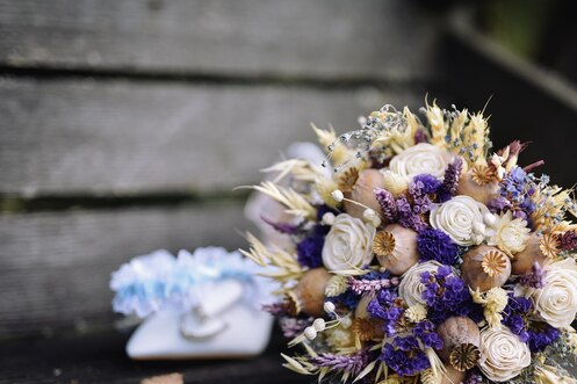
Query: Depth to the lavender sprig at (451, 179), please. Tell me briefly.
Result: I'd estimate 68.5 cm.
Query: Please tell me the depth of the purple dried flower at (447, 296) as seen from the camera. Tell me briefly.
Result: Looks like 66.1 cm.
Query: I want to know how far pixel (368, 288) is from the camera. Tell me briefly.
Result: Depth: 67.4 cm.
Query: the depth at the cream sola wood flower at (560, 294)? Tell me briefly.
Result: That's 65.4 cm.
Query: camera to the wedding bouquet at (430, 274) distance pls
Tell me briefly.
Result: Around 66.6 cm.
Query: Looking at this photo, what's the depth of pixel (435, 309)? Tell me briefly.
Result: It's about 66.7 cm away.
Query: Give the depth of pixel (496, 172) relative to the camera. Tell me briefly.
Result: 67.7 cm.
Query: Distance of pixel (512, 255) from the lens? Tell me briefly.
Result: Close to 67.2 cm.
